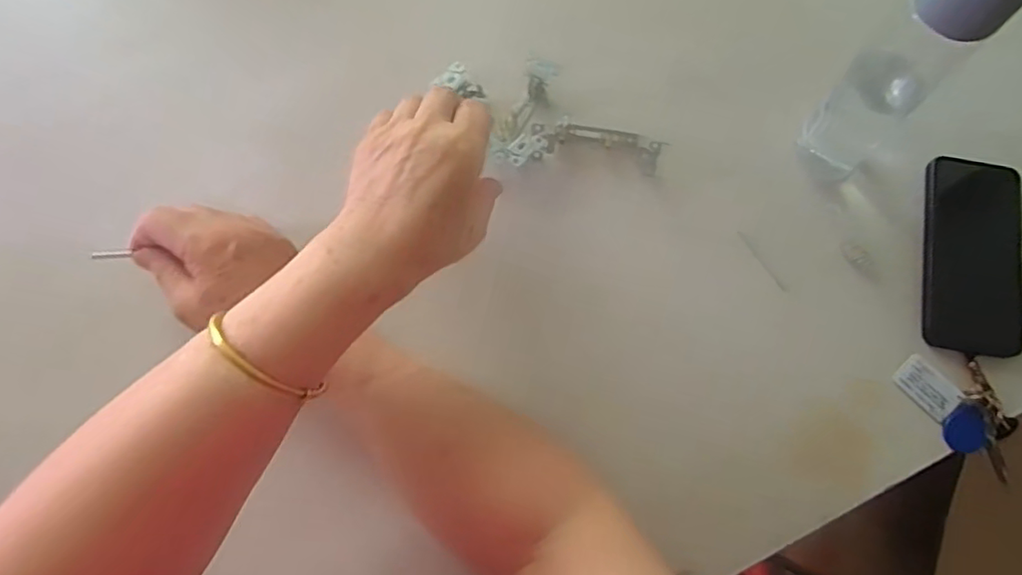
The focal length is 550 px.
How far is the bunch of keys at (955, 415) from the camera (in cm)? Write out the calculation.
Opposite edges: (906, 360), (1007, 482)
True size: about 12.2 cm
Size in pixels = sqrt((1007 - 906)^2 + (482 - 360)^2) = 158 px
Depth = focal length * true size / size in pixels = 550 * 12.2 / 158 = 42.5 cm
